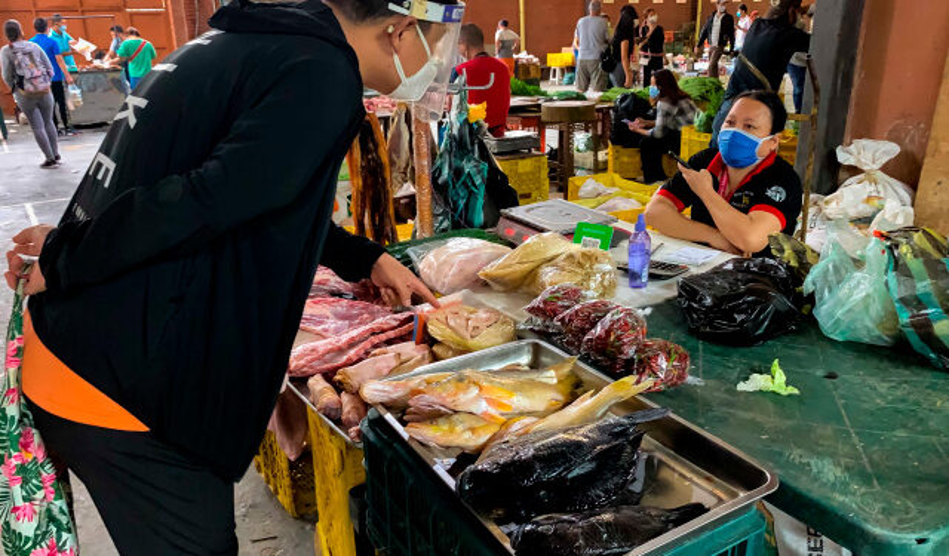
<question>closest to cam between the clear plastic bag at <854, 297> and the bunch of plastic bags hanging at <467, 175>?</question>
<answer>The clear plastic bag.</answer>
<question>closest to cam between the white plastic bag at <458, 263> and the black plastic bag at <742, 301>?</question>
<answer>The black plastic bag.</answer>
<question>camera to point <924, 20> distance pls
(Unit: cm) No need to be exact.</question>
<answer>375 cm.</answer>
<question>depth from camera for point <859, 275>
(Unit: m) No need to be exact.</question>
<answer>2.13 m.</answer>
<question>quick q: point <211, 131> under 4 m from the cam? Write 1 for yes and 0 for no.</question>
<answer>1</answer>
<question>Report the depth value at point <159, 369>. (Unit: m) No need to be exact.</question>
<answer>1.74 m.</answer>
